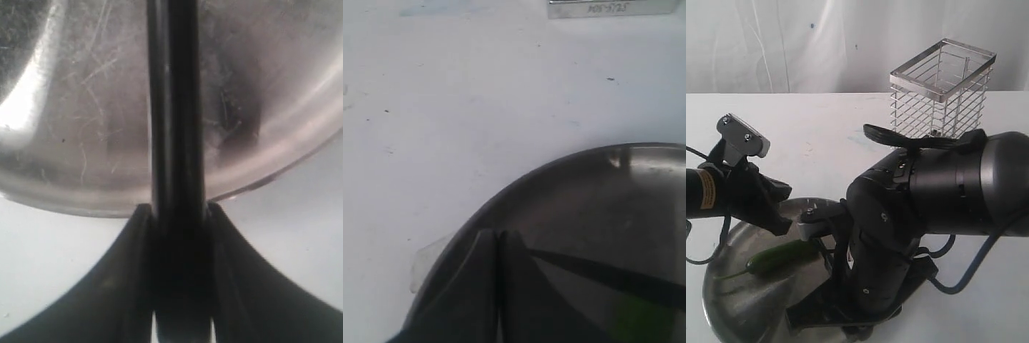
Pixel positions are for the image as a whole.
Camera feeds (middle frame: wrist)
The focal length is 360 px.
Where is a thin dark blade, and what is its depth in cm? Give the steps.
Position in the image: (612, 277)
Edges: (625, 292), (632, 271)
Size in the image = sqrt((632 - 625)^2 + (292 - 271)^2) = 22 px
True size: about 1.2 cm
Distance from the camera = focal length * true size / size in the image = 360 * 1.2 / 22 = 19.6 cm
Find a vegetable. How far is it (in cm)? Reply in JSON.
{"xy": [641, 323], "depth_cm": 18.2}
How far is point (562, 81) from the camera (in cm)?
27.3
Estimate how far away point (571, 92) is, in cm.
26.7
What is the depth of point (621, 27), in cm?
29.9
